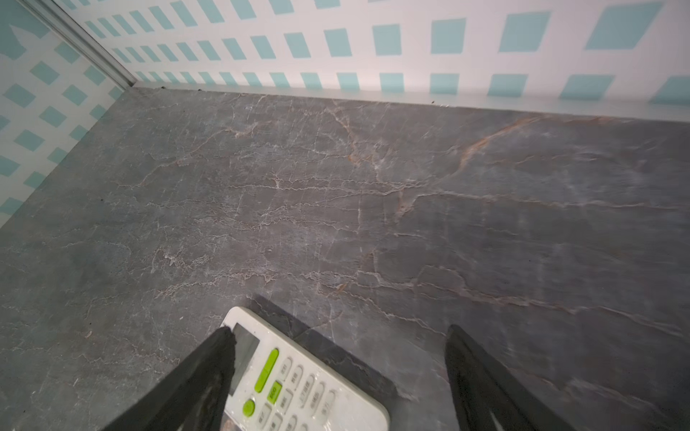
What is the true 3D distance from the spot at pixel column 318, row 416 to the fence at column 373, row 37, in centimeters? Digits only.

31.6

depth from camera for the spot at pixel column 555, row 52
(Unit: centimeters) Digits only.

20.5

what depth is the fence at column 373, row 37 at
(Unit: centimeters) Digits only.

26.0

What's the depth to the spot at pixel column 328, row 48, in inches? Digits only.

11.6

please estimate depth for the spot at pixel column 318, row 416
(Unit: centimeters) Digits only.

15.1

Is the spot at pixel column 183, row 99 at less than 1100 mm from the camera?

Yes.

